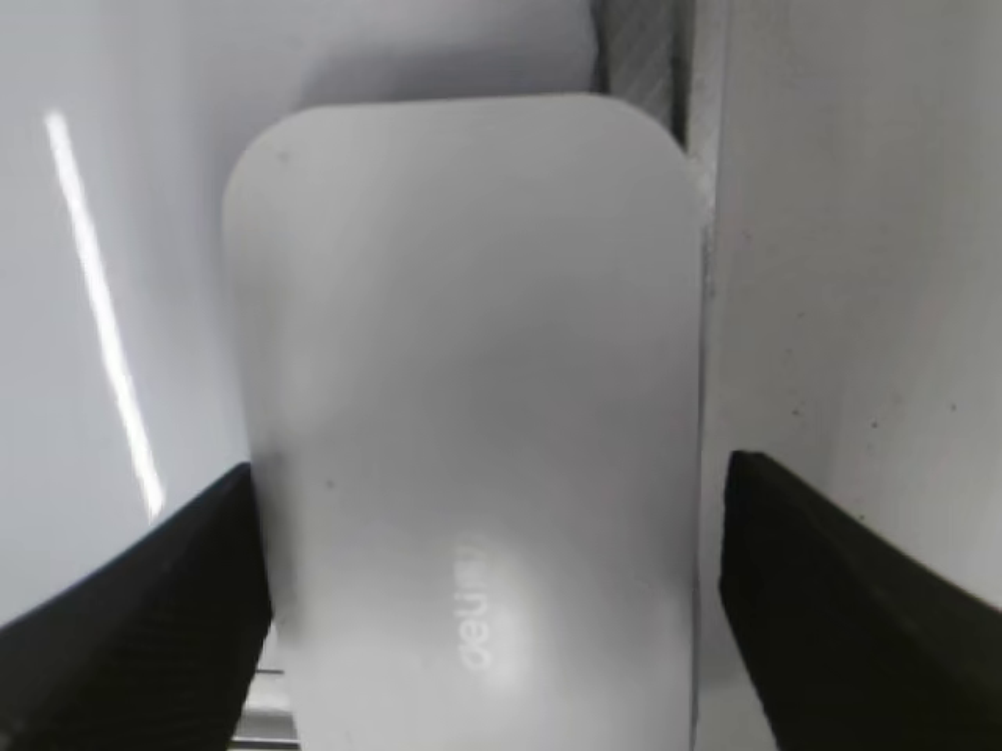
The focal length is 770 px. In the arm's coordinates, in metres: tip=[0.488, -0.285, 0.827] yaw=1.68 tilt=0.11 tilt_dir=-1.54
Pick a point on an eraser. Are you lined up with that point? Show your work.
Eraser: at (472, 424)
Where the gripper would land: (497, 508)
Error right in the image ≈ -0.003 m
Error up in the image ≈ 0.019 m
Image right, in the arm's axes = (cos(yaw), sin(yaw)) = (cos(1.68), sin(1.68)) = (-0.109, 0.994)
Image up, in the arm's axes = (-sin(yaw), cos(yaw)) = (-0.994, -0.109)
Move = error right × image right + error up × image up = -0.003 × (-0.109, 0.994) + 0.019 × (-0.994, -0.109) = (-0.019, -0.005) m
Goal = tip + move = (0.488, -0.285) + (-0.019, -0.005) = (0.469, -0.290) m
Distance to move = √((-0.019)² + (-0.005)²) = 0.01965 m
Lined up (within 0.02 m)? 0.01965 < 0.02, so yes
